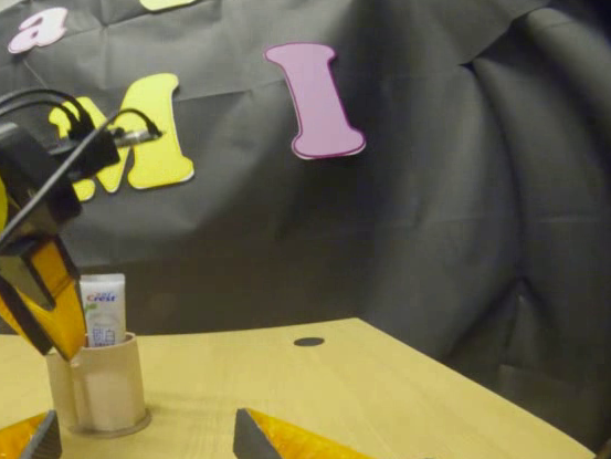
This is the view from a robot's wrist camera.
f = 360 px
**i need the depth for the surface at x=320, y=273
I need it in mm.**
I'd say 733 mm.

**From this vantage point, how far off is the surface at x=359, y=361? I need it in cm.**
It's about 49.2 cm away.

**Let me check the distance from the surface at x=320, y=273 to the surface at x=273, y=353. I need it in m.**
0.233 m

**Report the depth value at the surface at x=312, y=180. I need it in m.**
About 0.709 m.

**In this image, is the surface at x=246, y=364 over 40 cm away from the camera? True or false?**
true

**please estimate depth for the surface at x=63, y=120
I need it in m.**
The depth is 0.699 m.

